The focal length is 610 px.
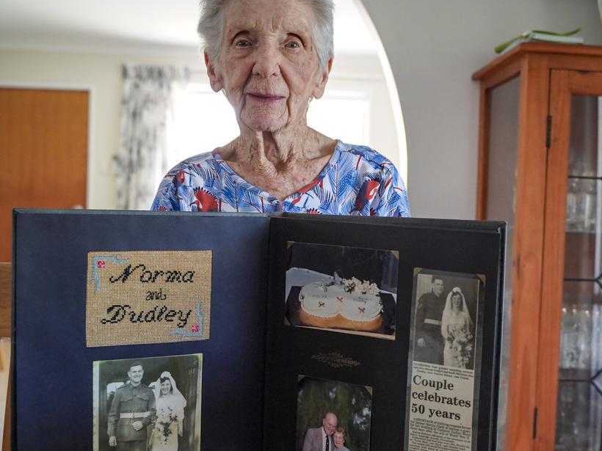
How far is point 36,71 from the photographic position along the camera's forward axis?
6.02 m

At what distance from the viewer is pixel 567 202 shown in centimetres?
186

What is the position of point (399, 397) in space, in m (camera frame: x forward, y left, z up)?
(0.56, -0.09, -0.16)

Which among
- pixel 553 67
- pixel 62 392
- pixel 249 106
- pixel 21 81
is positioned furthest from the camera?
pixel 21 81

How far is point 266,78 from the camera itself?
908 mm

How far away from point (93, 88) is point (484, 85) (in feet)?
16.0

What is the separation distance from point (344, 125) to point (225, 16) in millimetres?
5661

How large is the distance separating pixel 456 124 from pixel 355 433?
1657 mm

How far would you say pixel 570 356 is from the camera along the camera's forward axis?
189 cm

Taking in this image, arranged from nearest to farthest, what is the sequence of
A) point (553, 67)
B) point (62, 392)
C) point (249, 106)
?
point (62, 392)
point (249, 106)
point (553, 67)

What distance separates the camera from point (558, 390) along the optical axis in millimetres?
1868

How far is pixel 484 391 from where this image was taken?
532mm

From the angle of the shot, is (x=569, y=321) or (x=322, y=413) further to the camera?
(x=569, y=321)

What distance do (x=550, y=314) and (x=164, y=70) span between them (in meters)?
5.11

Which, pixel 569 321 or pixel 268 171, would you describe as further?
pixel 569 321

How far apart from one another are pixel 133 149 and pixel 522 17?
468 centimetres

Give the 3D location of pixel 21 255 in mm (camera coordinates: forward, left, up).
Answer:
(539, 243, -26)

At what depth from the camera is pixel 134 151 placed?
608 centimetres

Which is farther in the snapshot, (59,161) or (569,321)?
(59,161)

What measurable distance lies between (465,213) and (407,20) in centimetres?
68

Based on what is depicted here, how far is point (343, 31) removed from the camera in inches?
208

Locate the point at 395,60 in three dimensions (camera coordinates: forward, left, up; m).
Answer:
(2.05, -0.31, 0.55)

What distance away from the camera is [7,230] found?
20.1 feet
